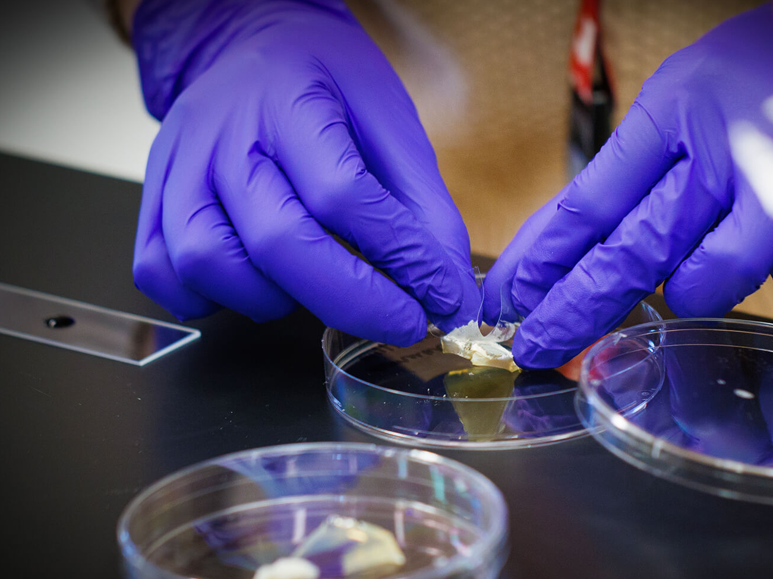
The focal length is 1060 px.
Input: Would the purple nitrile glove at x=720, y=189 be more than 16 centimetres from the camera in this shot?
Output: Yep.
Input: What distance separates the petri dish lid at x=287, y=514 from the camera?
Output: Approx. 24.4 centimetres.
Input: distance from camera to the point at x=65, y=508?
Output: Approx. 25.3 centimetres.
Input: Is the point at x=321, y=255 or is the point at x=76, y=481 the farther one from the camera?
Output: The point at x=321, y=255.
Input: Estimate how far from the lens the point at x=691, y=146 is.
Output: Approx. 31.6 centimetres.
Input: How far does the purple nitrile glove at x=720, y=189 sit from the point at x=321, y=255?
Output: Approx. 12.2 centimetres.
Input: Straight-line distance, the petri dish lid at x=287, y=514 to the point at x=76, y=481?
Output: Approx. 6.0 centimetres.
